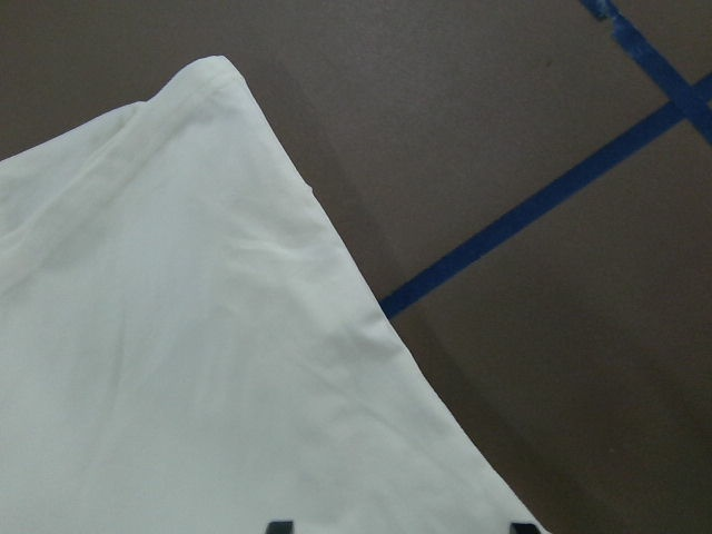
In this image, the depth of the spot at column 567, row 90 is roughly 23 cm.
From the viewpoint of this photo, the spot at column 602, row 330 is 22 cm away.
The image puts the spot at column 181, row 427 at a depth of 25 cm.
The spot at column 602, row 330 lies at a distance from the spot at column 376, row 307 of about 10 cm.
